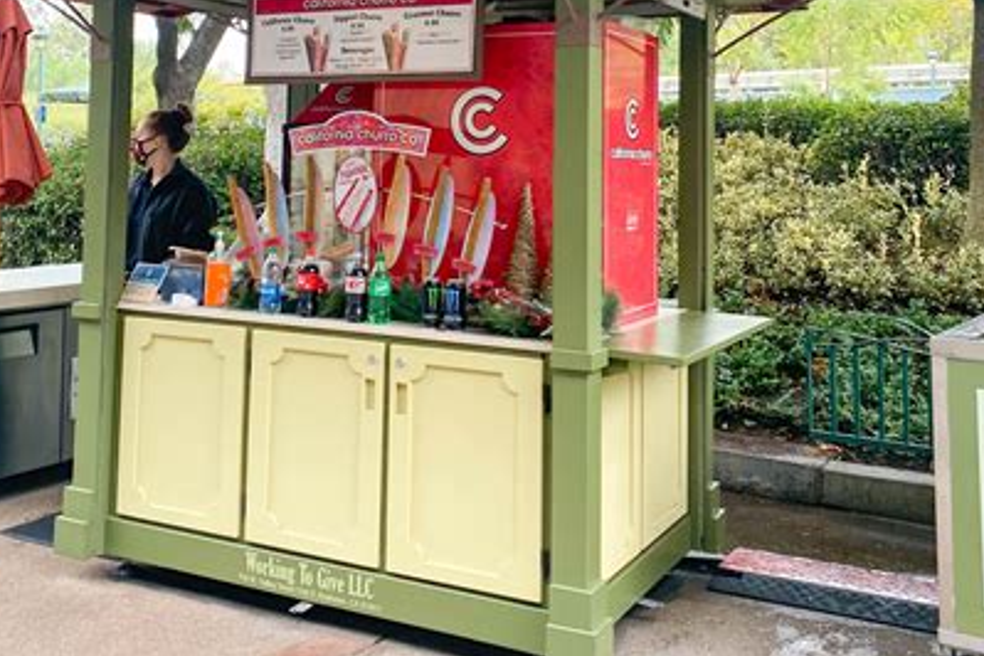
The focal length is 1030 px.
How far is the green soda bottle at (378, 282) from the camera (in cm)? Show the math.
Endpoints: (381, 249), (379, 324)
Actual size: about 28.9 cm
Size in pixels = sqrt((381 - 379)^2 + (324 - 249)^2) = 75 px
Depth = focal length * actual size / size in pixels = 1030 * 28.9 / 75 = 396.9 cm
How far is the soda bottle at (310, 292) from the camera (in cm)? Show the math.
Endpoints: (310, 261), (309, 317)
Actual size: about 22.4 cm
Size in pixels = sqrt((310 - 309)^2 + (317 - 261)^2) = 56 px
Depth = focal length * actual size / size in pixels = 1030 * 22.4 / 56 = 412.0 cm
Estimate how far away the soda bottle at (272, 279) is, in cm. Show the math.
Endpoints: (271, 247), (271, 313)
Actual size: about 27.2 cm
Size in pixels = 313 - 247 = 66 px
Depth = focal length * actual size / size in pixels = 1030 * 27.2 / 66 = 424.5 cm
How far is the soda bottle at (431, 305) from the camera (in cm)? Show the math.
Endpoints: (431, 278), (431, 327)
Actual size: about 18.5 cm
Size in pixels = 327 - 278 = 49 px
Depth = focal length * actual size / size in pixels = 1030 * 18.5 / 49 = 388.9 cm
